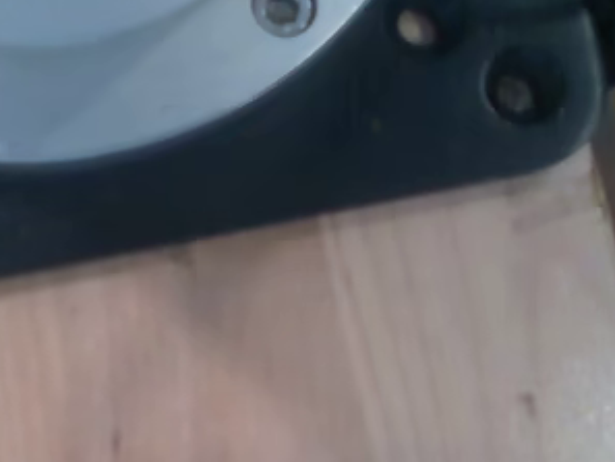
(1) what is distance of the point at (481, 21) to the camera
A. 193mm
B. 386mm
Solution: A
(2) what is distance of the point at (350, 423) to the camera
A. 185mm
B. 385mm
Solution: A
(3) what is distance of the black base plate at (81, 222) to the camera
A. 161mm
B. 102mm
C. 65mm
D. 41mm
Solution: A
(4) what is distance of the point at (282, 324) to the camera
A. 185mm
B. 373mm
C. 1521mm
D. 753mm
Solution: A
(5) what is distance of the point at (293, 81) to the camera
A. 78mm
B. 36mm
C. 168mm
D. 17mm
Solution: C
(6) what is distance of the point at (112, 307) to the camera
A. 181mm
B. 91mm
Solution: A
